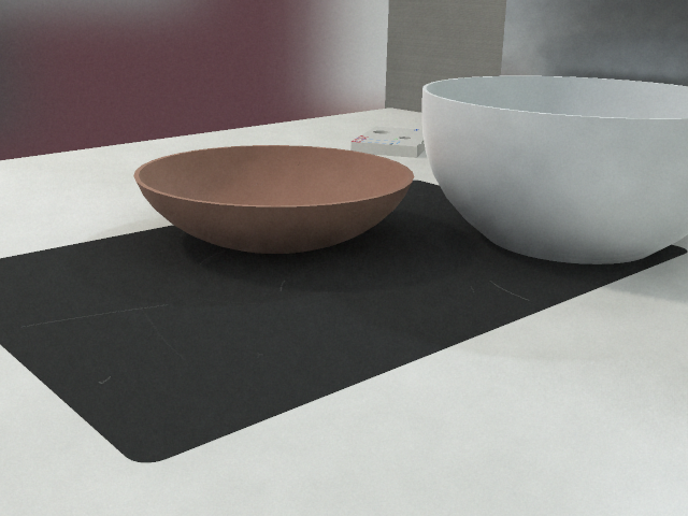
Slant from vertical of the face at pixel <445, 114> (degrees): 1
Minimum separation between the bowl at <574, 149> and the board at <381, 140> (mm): 177
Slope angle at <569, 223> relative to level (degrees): 58
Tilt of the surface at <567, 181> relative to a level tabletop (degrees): 78
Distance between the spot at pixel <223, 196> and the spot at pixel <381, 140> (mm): 275
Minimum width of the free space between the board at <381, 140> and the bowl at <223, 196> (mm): 201
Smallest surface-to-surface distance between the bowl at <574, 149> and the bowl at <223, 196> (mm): 12
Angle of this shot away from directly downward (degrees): 71
